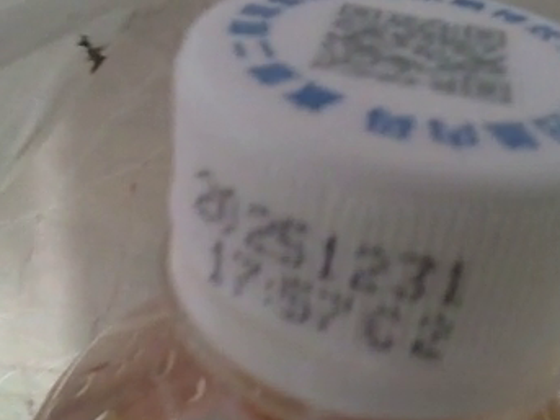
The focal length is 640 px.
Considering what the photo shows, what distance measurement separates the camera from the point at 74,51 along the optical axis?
0.091m

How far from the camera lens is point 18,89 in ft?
0.322

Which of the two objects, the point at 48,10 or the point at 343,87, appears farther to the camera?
the point at 48,10

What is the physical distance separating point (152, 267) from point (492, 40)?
0.225 feet

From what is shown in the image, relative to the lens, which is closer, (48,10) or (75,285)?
(48,10)

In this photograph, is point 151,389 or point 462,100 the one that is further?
point 151,389

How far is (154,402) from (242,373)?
1.6 centimetres

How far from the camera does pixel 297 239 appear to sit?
5.1 cm

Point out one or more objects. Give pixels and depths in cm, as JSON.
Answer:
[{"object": "white-capped bottle", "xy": [408, 193], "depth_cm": 4.7}]

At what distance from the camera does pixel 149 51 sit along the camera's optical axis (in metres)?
0.086

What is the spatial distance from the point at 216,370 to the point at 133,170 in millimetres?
43

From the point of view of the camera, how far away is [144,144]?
95 mm

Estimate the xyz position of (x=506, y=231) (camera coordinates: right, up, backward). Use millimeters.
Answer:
(18, -2, -49)

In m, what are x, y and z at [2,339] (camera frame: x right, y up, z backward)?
(-0.060, -0.028, -0.140)

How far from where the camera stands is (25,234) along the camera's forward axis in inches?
4.59

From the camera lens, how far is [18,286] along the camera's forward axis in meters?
0.126

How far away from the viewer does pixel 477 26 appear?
0.062 metres

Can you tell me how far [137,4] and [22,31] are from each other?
2.0 cm
